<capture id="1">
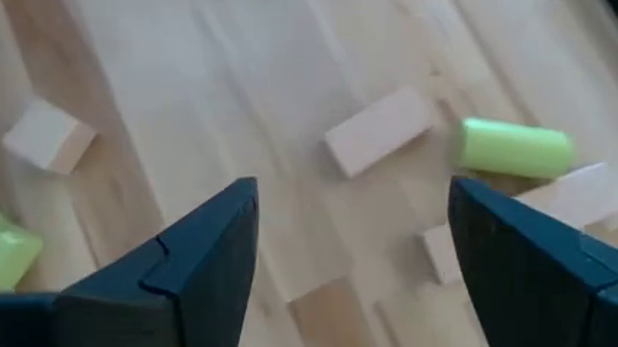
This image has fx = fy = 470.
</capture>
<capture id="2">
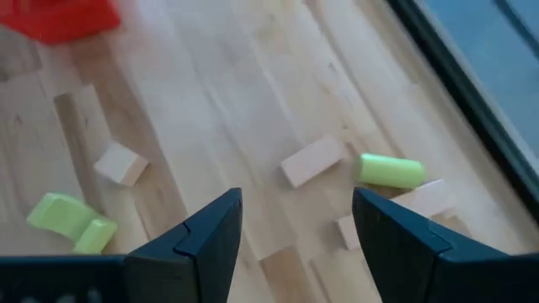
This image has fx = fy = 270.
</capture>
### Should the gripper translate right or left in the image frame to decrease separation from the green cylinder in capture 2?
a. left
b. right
b

